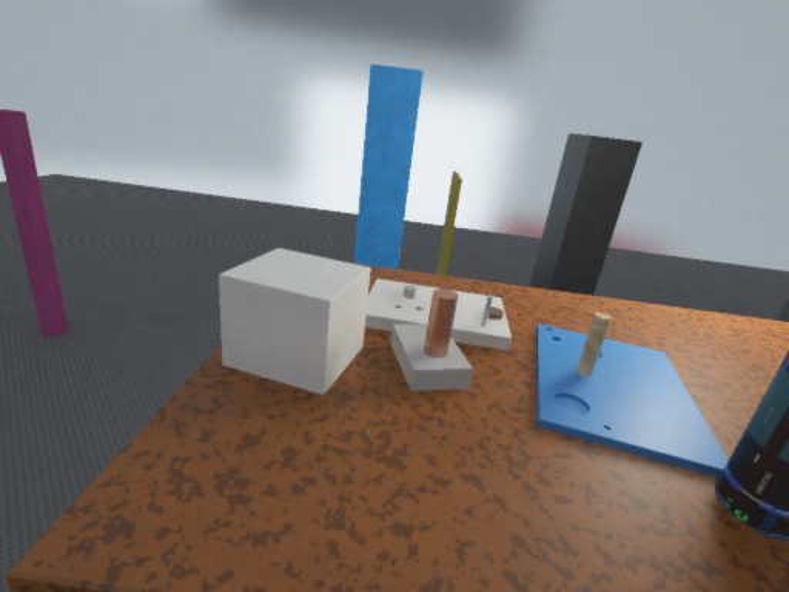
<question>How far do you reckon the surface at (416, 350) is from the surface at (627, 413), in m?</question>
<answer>0.208</answer>
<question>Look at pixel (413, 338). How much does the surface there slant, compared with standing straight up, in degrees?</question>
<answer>90</answer>
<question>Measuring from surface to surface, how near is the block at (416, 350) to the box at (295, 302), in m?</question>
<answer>0.034</answer>
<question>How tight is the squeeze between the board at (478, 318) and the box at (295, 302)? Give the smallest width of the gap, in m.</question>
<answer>0.046</answer>
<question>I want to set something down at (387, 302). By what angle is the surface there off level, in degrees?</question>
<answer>0</answer>
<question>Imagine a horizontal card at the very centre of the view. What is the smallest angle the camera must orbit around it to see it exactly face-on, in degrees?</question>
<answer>67</answer>
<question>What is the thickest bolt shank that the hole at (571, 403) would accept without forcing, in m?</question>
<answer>0.033</answer>
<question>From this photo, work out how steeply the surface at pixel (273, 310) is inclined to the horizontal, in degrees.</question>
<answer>90</answer>
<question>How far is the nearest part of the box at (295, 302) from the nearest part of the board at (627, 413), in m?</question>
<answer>0.190</answer>
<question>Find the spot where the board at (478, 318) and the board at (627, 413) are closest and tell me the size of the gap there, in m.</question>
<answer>0.032</answer>
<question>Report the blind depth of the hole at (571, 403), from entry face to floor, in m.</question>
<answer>0.004</answer>
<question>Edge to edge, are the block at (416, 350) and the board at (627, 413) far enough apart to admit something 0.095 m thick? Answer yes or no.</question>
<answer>No.</answer>
